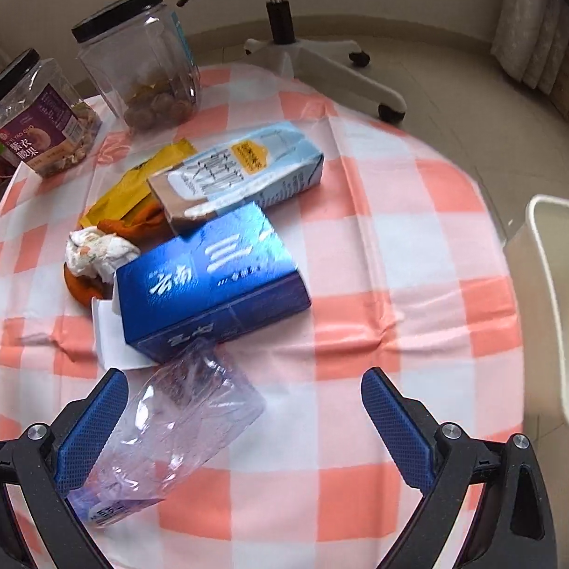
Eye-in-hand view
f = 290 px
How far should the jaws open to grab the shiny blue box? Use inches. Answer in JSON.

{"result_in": 2.8}

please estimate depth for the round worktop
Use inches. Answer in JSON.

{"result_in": 7.2}

